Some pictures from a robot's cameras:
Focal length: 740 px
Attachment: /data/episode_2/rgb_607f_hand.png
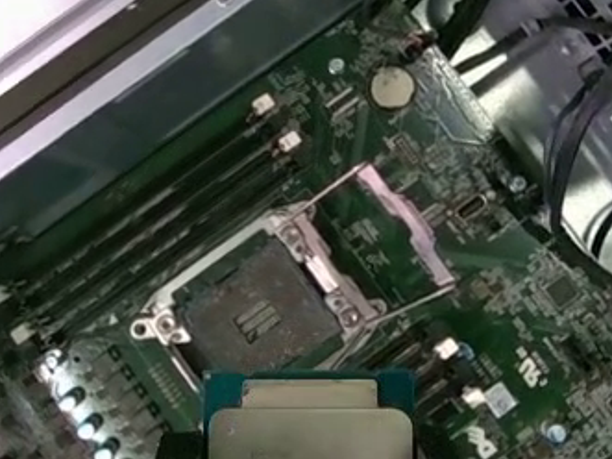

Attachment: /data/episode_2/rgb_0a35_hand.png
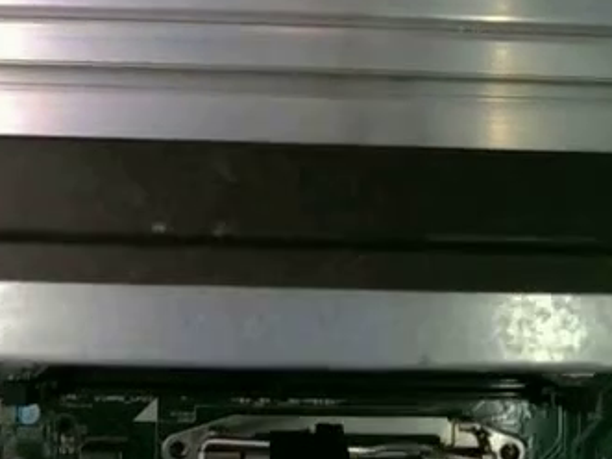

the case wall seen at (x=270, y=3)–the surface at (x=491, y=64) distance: 3 inches
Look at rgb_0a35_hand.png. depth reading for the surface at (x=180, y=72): 9 inches
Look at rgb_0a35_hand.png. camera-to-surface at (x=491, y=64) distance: 10 inches
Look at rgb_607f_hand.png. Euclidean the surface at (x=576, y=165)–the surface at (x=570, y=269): 2 inches
